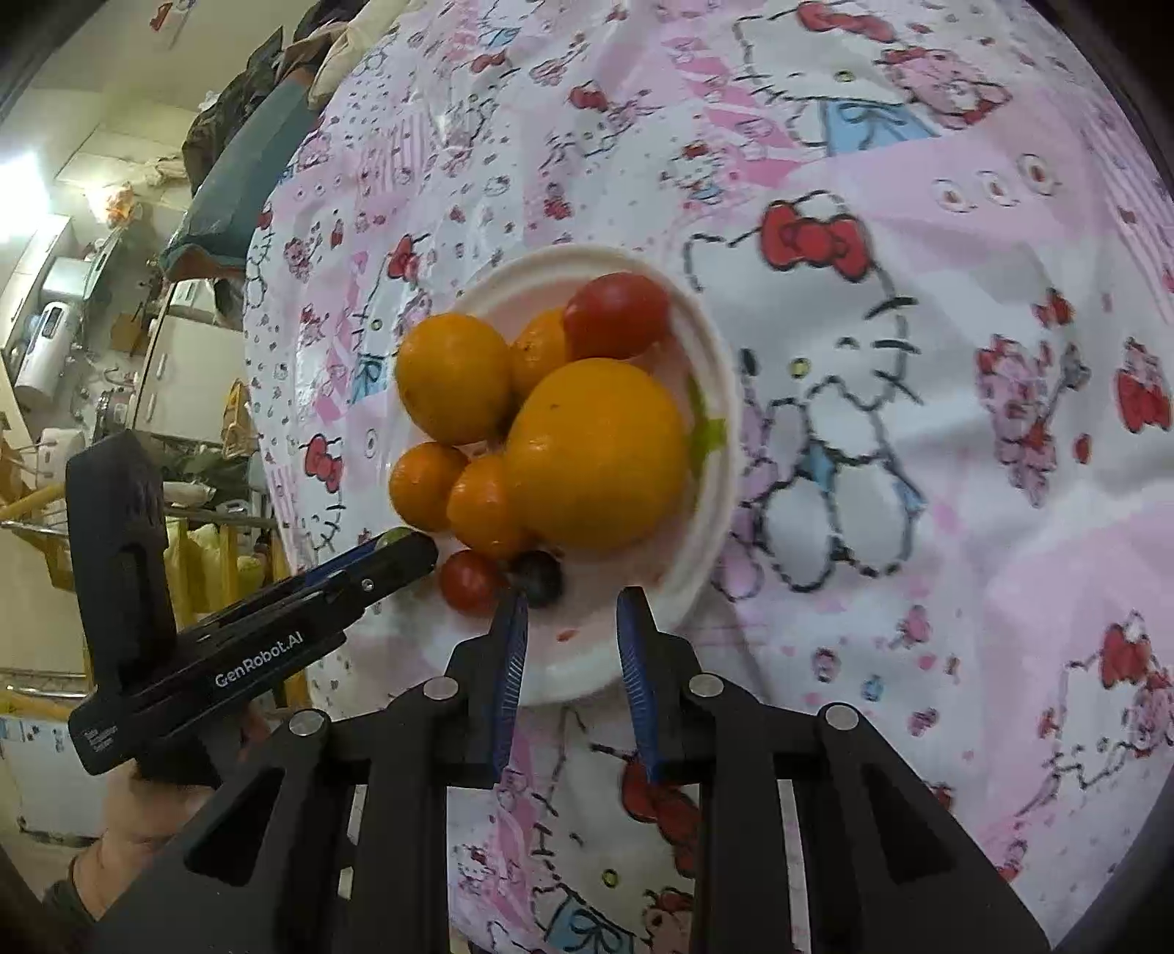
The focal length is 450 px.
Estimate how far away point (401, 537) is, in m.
0.191
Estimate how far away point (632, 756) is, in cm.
15.1
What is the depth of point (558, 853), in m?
0.159
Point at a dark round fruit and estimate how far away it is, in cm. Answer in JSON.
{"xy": [536, 571], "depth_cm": 17.8}
